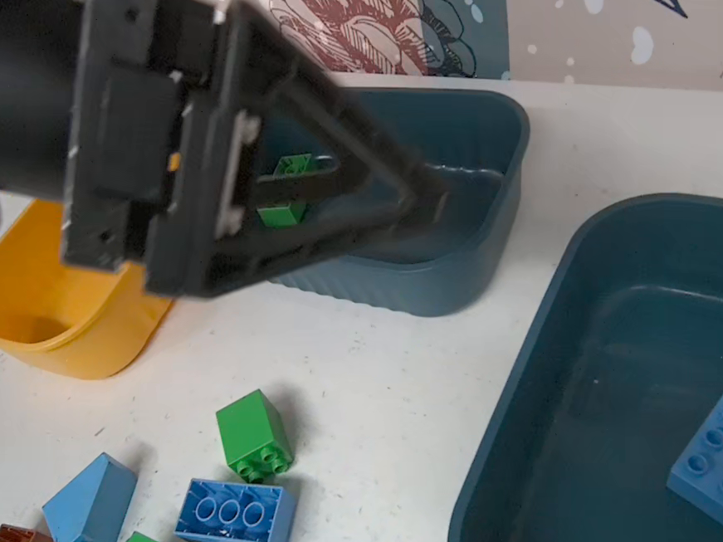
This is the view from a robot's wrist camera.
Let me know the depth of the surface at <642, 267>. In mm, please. 337 mm from the camera.
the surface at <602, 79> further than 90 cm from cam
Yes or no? No
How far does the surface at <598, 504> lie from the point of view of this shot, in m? About 0.279 m from the camera.
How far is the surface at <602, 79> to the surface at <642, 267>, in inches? Around 8.9 in.
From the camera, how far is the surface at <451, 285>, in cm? The depth is 35.1 cm.
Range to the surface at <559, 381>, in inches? I'd estimate 12.3 in.
